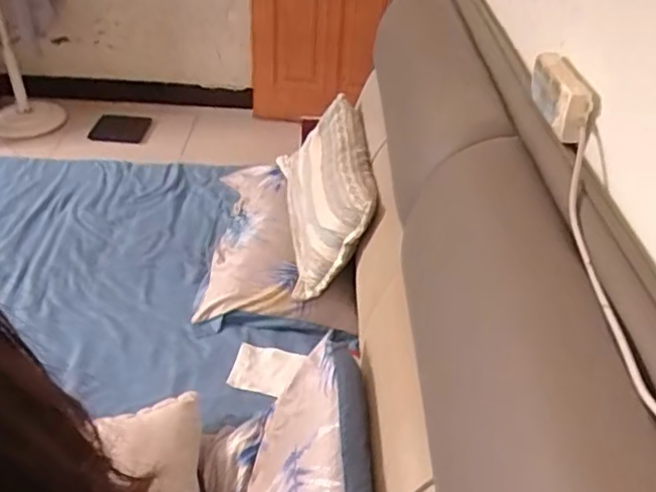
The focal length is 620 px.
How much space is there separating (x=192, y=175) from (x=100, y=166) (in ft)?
0.97

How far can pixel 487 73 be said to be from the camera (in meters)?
1.35

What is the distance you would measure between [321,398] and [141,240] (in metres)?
0.97

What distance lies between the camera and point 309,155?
1.85 metres

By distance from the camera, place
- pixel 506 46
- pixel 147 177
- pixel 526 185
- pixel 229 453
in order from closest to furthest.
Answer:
pixel 526 185 < pixel 229 453 < pixel 506 46 < pixel 147 177

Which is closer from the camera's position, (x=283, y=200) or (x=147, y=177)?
(x=283, y=200)

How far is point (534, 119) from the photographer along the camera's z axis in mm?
983

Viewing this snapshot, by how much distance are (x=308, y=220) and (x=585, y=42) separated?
770mm

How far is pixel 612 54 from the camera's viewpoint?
1.17m

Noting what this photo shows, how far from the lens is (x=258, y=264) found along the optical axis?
5.363ft

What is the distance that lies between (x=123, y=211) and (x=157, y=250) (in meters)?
0.18

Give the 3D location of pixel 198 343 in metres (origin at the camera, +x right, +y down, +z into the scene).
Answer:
(-0.312, 0.236, 1.502)

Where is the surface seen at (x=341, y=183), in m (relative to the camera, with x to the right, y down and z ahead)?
(0.032, -0.155, 1.536)

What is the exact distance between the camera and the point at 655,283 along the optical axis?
67.9 cm

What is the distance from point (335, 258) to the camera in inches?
57.83

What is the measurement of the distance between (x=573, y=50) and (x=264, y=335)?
92.4cm

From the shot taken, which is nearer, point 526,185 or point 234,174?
point 526,185

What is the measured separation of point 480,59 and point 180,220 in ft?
3.53

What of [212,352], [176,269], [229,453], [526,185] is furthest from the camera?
[176,269]

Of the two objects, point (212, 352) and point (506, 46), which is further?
point (212, 352)

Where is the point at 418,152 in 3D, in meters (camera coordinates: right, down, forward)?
(0.266, -0.277, 1.834)

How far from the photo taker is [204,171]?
2161mm

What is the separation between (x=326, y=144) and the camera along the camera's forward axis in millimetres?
1774
